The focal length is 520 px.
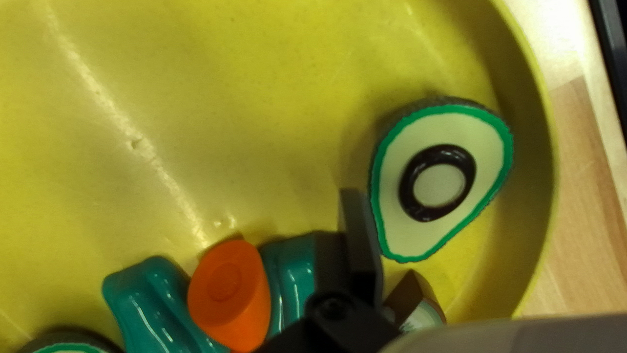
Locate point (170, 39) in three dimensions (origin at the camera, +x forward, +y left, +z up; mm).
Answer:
(177, 48, 46)

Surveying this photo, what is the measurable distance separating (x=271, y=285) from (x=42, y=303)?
103 mm

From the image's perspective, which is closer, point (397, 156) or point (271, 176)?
point (397, 156)

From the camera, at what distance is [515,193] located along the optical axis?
0.205 metres

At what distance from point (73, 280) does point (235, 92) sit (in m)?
0.109

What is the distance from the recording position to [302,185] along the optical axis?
20.4 centimetres

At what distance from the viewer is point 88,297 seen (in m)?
0.220

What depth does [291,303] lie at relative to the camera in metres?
0.204

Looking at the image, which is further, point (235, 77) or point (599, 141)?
point (599, 141)

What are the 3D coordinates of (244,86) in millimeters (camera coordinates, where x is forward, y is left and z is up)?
(186, 24, 32)

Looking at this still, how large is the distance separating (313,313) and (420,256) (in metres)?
0.110

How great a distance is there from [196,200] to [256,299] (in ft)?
0.151

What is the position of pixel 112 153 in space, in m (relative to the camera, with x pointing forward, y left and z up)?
(0.193, 0.075, 0.008)

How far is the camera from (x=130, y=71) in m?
0.181

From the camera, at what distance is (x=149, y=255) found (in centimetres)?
21.4

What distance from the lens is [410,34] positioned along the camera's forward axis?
0.182m

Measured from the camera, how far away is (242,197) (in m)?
0.205

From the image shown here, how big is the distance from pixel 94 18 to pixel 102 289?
0.357 feet

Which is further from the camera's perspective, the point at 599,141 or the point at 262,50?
the point at 599,141

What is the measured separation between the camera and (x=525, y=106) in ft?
0.593
